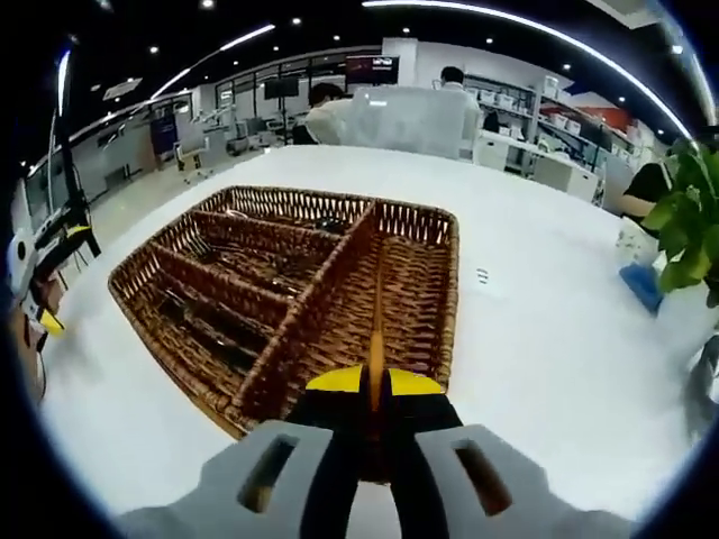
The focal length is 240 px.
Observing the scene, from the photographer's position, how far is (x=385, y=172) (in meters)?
0.543

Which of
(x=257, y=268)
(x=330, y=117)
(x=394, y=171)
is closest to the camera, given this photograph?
(x=257, y=268)

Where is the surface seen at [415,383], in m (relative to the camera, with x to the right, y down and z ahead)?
(0.019, 0.053, 0.092)

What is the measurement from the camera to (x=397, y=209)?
0.878 ft

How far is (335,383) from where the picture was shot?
9.2 cm

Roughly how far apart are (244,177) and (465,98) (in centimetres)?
77.8

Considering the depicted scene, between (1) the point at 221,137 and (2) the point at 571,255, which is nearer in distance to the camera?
(2) the point at 571,255

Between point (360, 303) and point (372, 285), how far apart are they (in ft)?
0.082

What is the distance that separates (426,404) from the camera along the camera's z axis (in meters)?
0.076

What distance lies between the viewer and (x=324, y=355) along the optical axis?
16.3cm

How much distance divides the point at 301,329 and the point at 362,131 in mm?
890

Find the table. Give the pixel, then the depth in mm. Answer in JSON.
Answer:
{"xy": [539, 371], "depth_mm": 156}

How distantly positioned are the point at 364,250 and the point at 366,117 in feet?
2.616

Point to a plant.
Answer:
[688,230]

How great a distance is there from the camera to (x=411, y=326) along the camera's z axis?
0.613 ft

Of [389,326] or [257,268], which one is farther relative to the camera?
[257,268]

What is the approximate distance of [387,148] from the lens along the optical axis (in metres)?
0.830

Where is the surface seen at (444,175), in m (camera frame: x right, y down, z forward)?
(0.184, -0.219, 0.560)

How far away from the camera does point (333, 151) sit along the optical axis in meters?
0.742

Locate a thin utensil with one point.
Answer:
[375,326]

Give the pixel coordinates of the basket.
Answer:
(294,294)
